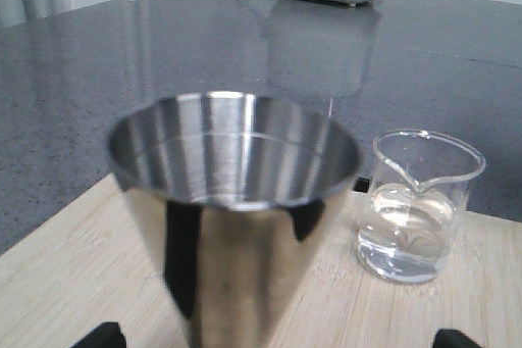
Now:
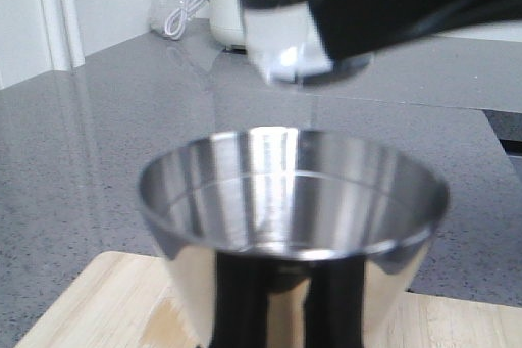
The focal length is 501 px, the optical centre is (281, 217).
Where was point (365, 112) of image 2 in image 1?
[416, 61]
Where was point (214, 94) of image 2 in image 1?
[269, 32]
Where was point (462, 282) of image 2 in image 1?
[485, 207]
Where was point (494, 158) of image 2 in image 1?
out of view
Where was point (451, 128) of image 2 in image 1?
[501, 82]
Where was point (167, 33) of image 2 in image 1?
out of view
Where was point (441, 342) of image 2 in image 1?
[454, 242]
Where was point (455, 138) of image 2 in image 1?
[503, 91]
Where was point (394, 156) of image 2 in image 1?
moved
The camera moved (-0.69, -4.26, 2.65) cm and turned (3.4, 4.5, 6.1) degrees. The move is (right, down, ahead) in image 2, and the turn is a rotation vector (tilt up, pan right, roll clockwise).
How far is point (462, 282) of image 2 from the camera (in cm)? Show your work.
Match in image 1: (485, 207)
Lens distortion: small
Without the rotation = (485, 207) rotated by (-3.4, -4.5, -6.1) degrees = (440, 218)
Parallax in y = 218 - 282 = -64 px
Pixels from centre = 218 - 217 = 1 px
Depth = (focal length * move down - pixels from centre * move ahead) / parallax = (501 * (-4.26) - 1 * 2.65) / (-64) = (-2134.26 - 2.65) / (-64) = -2136.91 / (-64) = 33.4 cm
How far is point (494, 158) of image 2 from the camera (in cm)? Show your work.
Match in image 1: out of view, so can't triangulate
Depth ~ 53.9 cm
